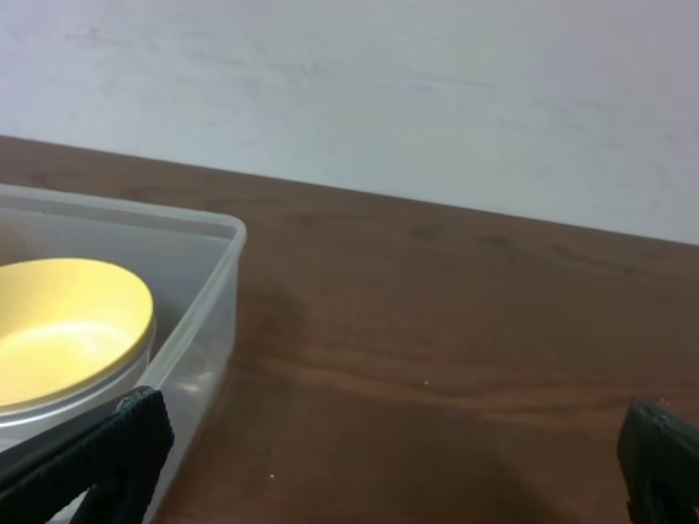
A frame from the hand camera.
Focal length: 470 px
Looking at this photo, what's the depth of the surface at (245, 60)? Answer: The surface at (245, 60) sits about 55.1 cm away.
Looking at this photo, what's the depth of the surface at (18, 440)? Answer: The surface at (18, 440) sits about 22.5 cm away.
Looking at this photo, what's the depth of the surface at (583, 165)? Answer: The surface at (583, 165) sits about 54.6 cm away.
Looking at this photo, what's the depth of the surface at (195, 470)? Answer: The surface at (195, 470) sits about 26.8 cm away.
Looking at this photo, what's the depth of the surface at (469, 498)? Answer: The surface at (469, 498) sits about 26.3 cm away.
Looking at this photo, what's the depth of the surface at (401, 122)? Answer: The surface at (401, 122) sits about 55.6 cm away.
